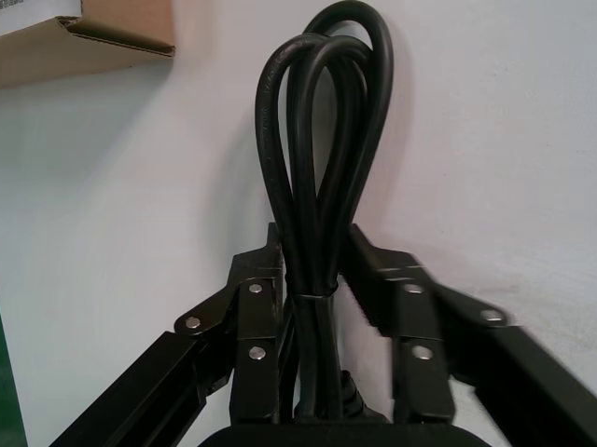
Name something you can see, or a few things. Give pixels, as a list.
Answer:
- thick looped cable [322,112]

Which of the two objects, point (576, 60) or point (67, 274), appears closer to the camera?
point (576, 60)

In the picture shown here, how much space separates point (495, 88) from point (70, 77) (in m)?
0.21

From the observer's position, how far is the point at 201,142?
0.647 ft

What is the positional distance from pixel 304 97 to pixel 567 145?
0.296 ft

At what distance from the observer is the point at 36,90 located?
0.778ft

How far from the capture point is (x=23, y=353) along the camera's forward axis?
312 millimetres

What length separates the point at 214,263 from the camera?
8.32 inches

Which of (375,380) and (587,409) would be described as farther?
(375,380)

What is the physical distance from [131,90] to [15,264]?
0.575 ft

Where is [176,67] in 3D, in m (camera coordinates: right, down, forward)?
(-0.058, -0.074, 0.193)

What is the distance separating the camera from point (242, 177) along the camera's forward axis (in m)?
0.19

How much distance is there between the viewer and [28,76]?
216 mm

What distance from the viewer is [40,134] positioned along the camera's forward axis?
24.5 cm

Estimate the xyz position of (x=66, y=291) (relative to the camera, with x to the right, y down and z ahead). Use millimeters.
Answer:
(-157, 46, 270)

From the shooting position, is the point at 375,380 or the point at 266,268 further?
the point at 375,380

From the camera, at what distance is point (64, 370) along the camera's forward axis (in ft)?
0.97
